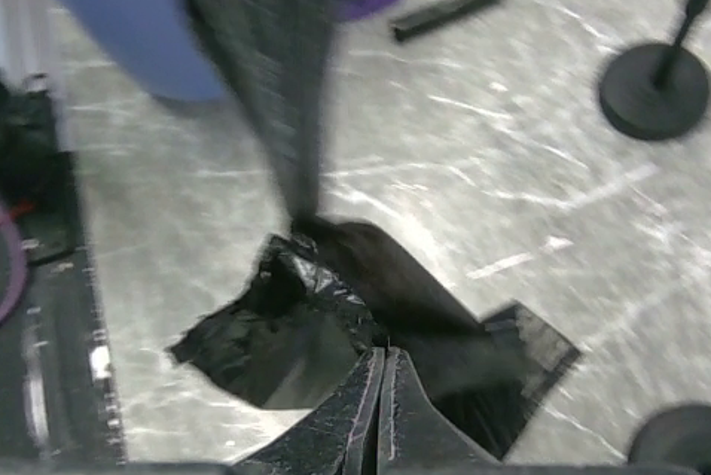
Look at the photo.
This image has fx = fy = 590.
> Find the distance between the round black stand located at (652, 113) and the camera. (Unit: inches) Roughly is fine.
About 22 inches
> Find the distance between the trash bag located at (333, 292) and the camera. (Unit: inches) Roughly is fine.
About 7 inches
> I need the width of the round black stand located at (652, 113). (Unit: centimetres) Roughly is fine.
About 10 centimetres
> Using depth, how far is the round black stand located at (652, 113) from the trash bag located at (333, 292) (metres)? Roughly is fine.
About 0.49 metres
